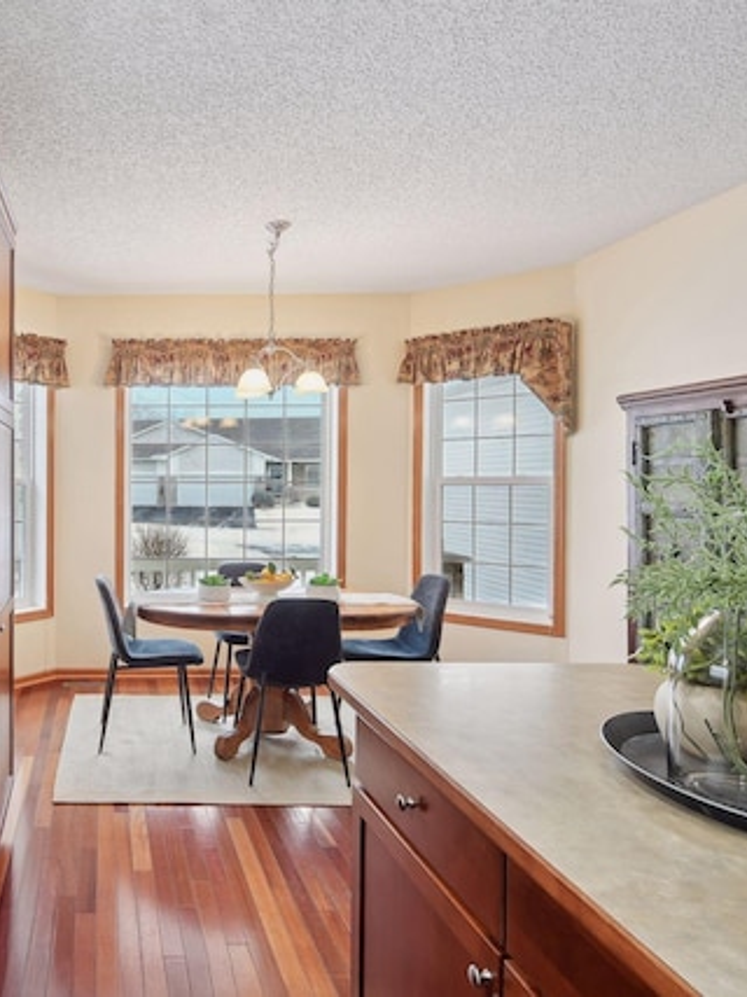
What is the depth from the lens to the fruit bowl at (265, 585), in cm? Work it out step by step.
Edges: (242, 586), (296, 582)
Actual size across the view ≈ 28.9 cm
Size in pixels = √((296 - 242)² + (586 - 582)²) = 54 px
Focal length ≈ 810 px
Depth = focal length · actual size / size in pixels = 810 · 28.9 / 54 = 433.5 cm
